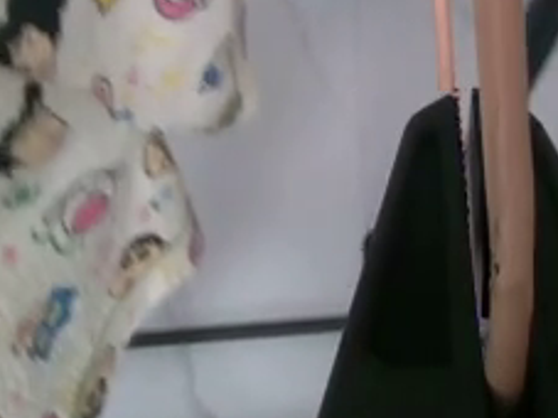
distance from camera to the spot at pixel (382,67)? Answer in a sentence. The spot at pixel (382,67) sits about 127 cm away.
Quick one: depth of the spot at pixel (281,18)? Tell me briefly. Maybe 130 cm.
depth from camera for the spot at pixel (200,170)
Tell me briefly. 121 cm from the camera.
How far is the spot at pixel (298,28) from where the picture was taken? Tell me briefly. Depth: 130 cm.
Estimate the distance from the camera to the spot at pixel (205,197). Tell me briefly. Roughly 120 cm.
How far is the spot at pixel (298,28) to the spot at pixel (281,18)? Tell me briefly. Best guess: 3 cm.
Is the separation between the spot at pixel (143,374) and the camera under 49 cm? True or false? False.
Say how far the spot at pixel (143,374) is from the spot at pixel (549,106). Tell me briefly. Roughly 74 cm.
